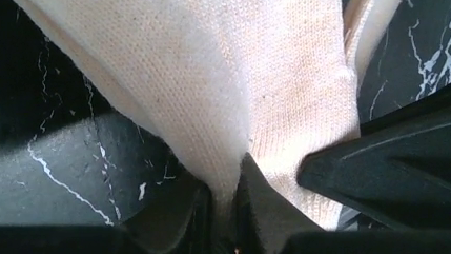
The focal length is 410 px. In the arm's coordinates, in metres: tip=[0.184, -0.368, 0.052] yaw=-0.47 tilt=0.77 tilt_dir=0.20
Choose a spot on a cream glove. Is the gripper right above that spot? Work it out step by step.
Cream glove: pixel (200, 17)
Going straight down, the gripper lands at: (166, 118)
Error right in the image ≈ -0.007 m (measured in the arm's xy plane; from this camera angle, the point appears right of the landing spot)
Error up in the image ≈ 0.052 m
Image right, in the arm's axes = (cos(yaw), sin(yaw)) = (cos(-0.47), sin(-0.47)) = (0.892, -0.453)
Image up, in the arm's axes = (-sin(yaw), cos(yaw)) = (0.453, 0.892)
Move = error right × image right + error up × image up = -0.007 × (0.892, -0.453) + 0.052 × (0.453, 0.892) = (0.017, 0.050) m
New position = tip + move = (0.184, -0.368) + (0.017, 0.050) = (0.201, -0.318) m
Length of the move = √(0.017² + 0.050²) = 0.053 m
Lined up (within 0.02 m)? 0.053 ≥ 0.02, so no
